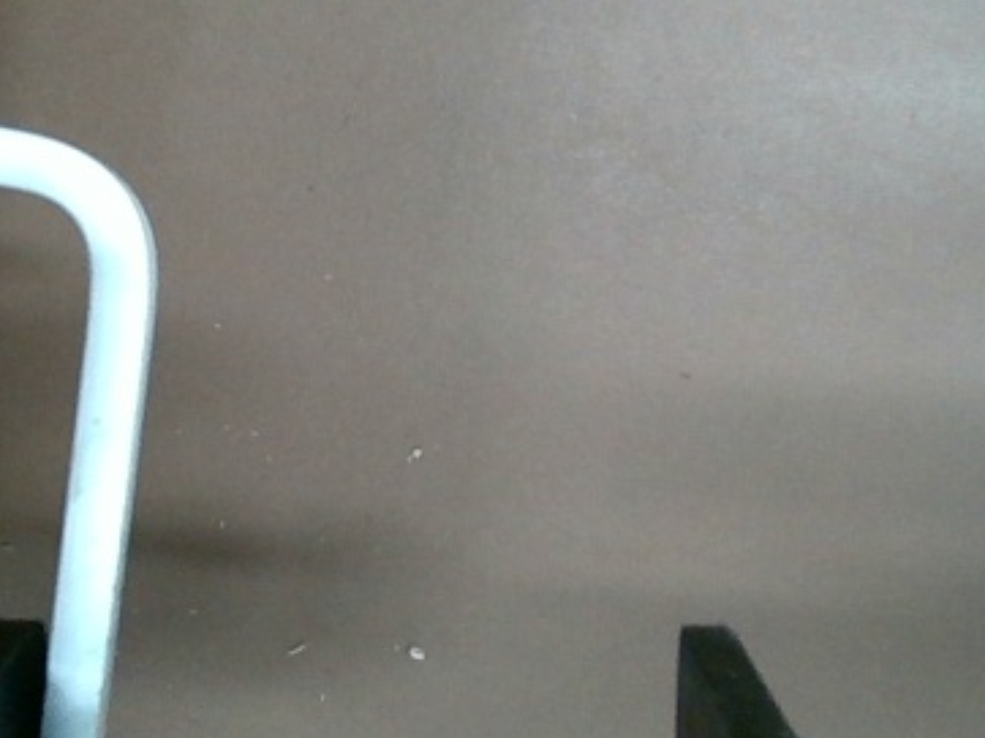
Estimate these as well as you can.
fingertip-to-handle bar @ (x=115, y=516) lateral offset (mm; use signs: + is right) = -30
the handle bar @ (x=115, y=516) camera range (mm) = 133
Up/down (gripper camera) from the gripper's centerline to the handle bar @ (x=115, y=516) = up
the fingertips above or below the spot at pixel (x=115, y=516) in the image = below
